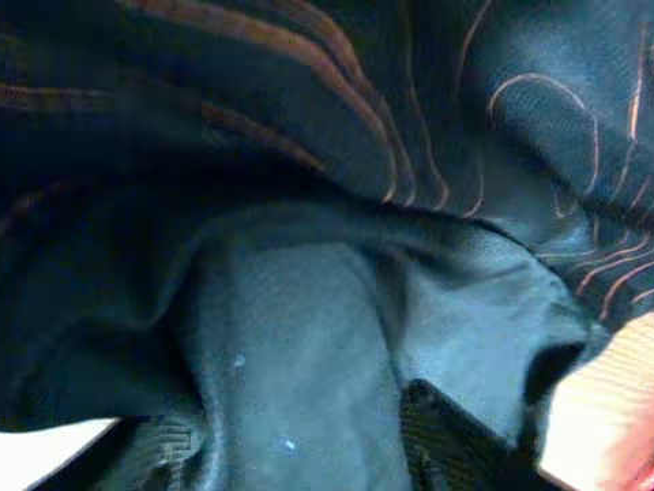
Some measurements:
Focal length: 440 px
Can you tell how far the spot at pixel (428, 345) is from the camera? Write numbers in words.
Answer: thirteen centimetres
Let me know the depth of the spot at pixel (534, 368). Write numbers in words.
Answer: eighteen centimetres
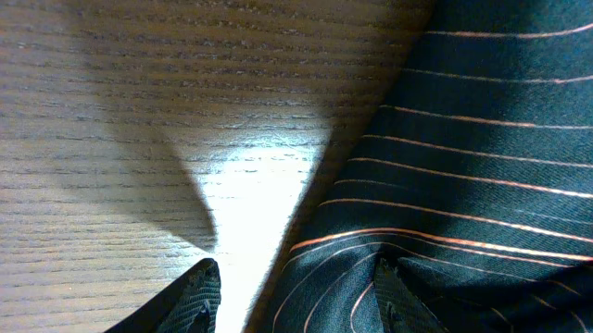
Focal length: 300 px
Can you tell how far the spot at pixel (125, 176) is from the camera? Write numbers in words.
Answer: eight centimetres
Let me know the depth of the spot at pixel (563, 211). Write numbers in words.
Answer: nine centimetres
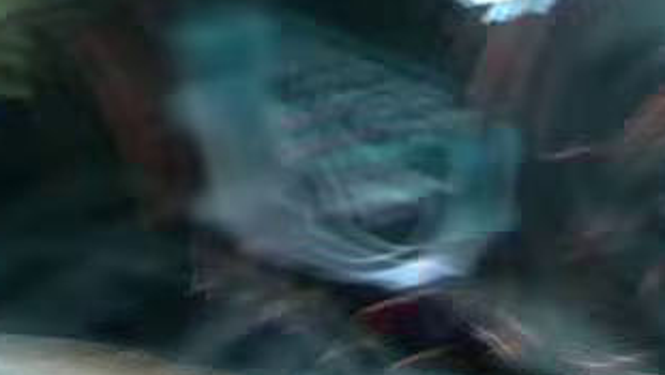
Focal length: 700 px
Can you tell how far the spot at pixel (520, 183) is from the camera? Write numbers in words.
Answer: sixteen centimetres
Let me know the depth of the spot at pixel (164, 18). Write numbers in words.
Answer: ten centimetres
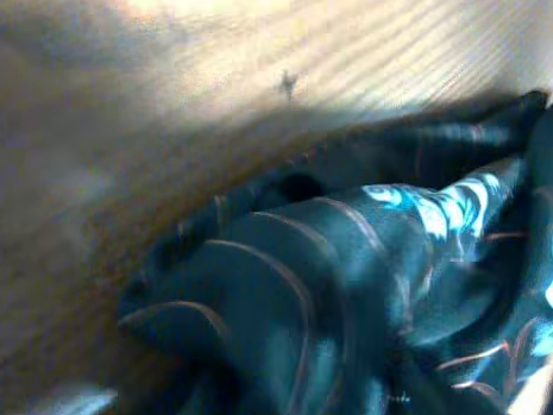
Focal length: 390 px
Can you tell how far the spot at pixel (263, 321) is from the camera? Write numbers in words.
Answer: seven centimetres
Let me know the depth of the spot at pixel (165, 21). Write numbers in words.
Answer: eight centimetres
